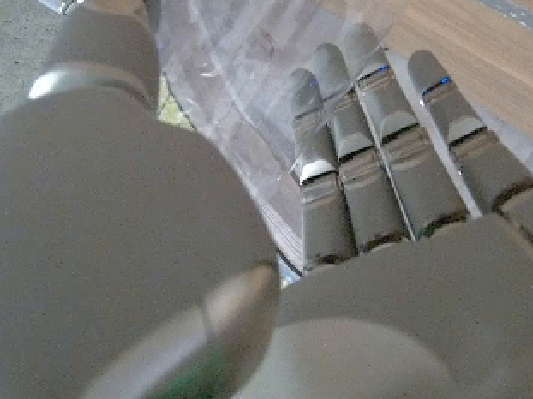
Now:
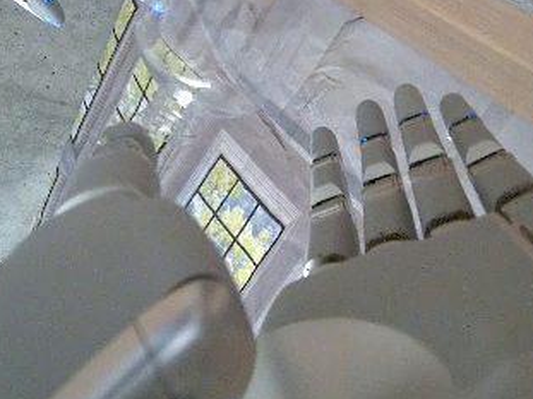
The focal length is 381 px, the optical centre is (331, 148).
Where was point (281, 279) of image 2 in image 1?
hidden
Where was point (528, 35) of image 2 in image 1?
out of view
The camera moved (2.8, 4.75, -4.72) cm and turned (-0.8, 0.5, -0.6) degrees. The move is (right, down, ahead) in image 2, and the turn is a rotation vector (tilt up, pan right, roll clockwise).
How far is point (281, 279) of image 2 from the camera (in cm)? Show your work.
Match in image 1: hidden, so can't triangulate
Depth by eye ~ 54.1 cm
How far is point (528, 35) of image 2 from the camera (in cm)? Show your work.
Match in image 1: out of view, so can't triangulate
Depth by eye ~ 26.1 cm
